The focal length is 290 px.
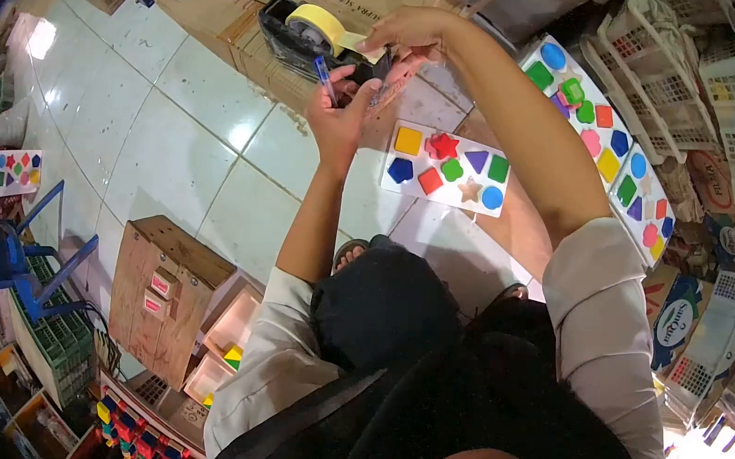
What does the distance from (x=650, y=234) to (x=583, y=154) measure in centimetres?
54.3

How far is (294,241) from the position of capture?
1.200 feet

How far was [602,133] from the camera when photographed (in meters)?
0.40

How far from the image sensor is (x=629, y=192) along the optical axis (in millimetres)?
410

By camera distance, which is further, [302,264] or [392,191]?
[392,191]

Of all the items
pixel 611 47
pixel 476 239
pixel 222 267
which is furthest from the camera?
pixel 476 239

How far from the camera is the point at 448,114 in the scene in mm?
625

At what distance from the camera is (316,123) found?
1.076ft

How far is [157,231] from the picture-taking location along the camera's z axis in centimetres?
56.3

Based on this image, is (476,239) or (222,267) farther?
(476,239)

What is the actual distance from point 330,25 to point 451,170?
0.43 m

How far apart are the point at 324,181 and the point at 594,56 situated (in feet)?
1.82

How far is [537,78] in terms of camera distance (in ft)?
1.27

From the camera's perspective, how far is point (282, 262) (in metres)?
0.37

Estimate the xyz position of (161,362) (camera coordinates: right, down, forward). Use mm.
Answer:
(-559, 352, 553)

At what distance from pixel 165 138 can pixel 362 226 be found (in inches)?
23.28

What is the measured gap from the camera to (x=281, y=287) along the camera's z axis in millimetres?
347

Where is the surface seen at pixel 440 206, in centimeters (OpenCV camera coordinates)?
(16.7, -5.2, 64.8)

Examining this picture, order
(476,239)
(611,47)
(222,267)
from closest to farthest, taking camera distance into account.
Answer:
(611,47), (222,267), (476,239)

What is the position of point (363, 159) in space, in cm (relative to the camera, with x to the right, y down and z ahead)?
(-1.1, -16.0, 64.0)

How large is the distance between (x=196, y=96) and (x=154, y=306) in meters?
0.52

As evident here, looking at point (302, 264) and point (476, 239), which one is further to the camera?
point (476, 239)

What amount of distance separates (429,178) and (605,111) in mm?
429
